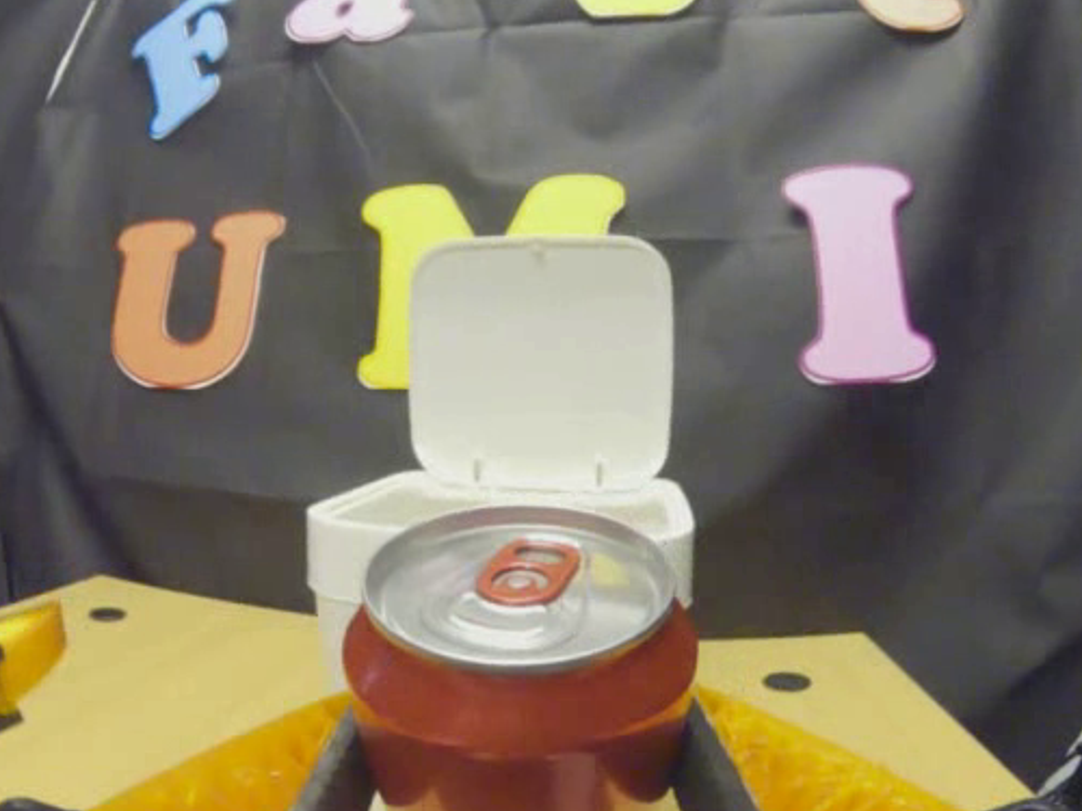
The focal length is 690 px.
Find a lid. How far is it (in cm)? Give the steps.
Pixel: (539, 310)
Edge pixels: (410, 363), (671, 363)
Size in pixels = 671 - 410 = 261 px
Physical size ≈ 19.5 cm
Distance from the camera = focal length · physical size / size in pixels = 690 · 19.5 / 261 = 51.6 cm
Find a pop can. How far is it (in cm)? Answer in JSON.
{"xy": [520, 639], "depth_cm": 10.8}
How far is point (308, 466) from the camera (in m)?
0.898
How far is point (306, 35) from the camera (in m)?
0.944
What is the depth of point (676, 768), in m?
0.120
